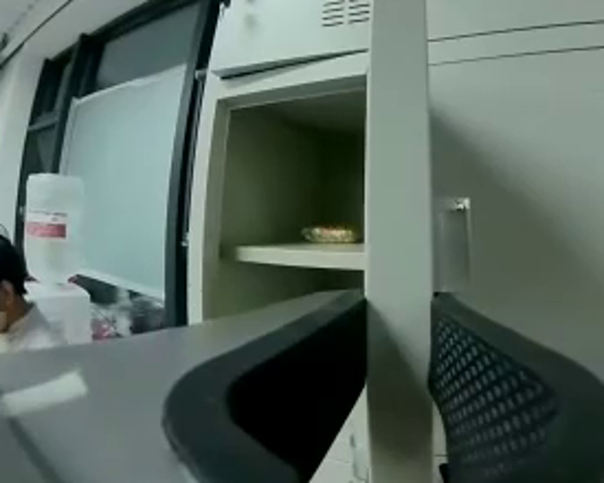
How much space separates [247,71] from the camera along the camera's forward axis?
0.434 metres

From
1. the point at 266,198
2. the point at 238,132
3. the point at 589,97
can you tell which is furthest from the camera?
the point at 266,198

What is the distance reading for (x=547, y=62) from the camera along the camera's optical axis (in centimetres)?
23.1

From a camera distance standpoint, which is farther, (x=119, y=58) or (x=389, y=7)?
(x=119, y=58)

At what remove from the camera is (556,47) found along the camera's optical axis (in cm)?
22.3

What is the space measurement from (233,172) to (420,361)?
0.450 m

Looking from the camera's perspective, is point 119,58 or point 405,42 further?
point 119,58

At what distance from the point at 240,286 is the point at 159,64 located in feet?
6.380

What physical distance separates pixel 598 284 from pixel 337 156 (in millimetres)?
634

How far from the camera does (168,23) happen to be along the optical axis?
1.903 meters

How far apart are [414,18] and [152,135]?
78.34 inches

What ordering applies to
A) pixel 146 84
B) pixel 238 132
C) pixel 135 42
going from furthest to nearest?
pixel 135 42, pixel 146 84, pixel 238 132

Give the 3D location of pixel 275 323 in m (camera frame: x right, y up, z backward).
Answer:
(-0.008, -0.023, -0.100)

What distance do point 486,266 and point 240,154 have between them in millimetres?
392

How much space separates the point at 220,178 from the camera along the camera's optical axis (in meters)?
0.493

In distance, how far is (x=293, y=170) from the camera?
0.661 meters

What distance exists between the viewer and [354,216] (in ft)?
2.529

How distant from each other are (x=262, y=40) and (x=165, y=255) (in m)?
1.347

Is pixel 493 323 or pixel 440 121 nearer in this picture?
pixel 493 323

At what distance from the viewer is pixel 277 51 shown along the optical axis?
0.396 meters

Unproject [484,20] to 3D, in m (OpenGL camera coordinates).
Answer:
(0.185, 0.230, -0.261)

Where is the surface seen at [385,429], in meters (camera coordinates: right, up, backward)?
(0.026, -0.070, -0.119)

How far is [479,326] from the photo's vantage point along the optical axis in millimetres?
92
